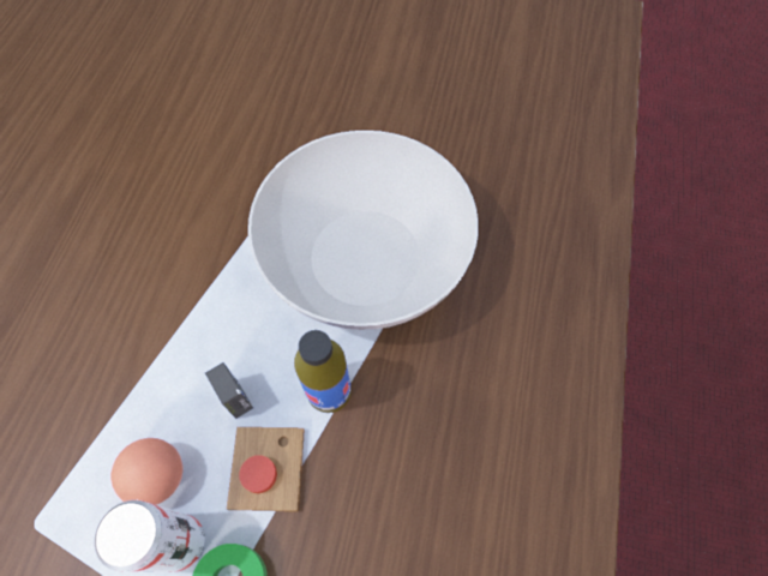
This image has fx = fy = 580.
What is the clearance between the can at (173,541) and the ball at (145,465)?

1 cm

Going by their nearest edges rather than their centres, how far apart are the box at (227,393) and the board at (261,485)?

1 cm

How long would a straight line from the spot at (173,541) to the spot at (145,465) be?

9 cm

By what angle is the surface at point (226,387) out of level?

0°

